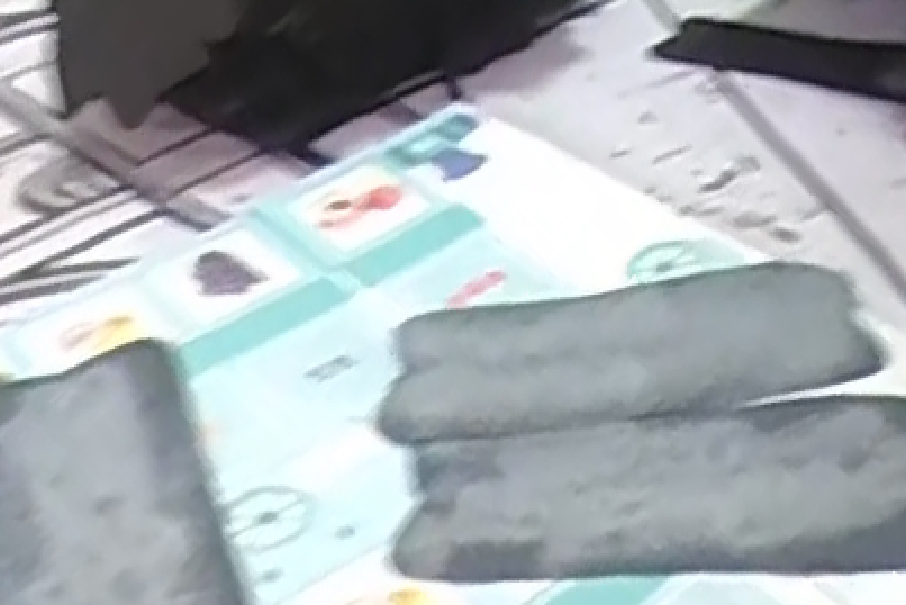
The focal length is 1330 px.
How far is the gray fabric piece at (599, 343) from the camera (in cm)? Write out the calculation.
Endpoints: (376, 412), (872, 336)
True size ~ 24.6 cm
Size in the image = sqrt((872 - 376)**2 + (412 - 336)**2) = 502 px
Depth = focal length * true size / size in the image = 1330 * 24.6 / 502 = 65.2 cm
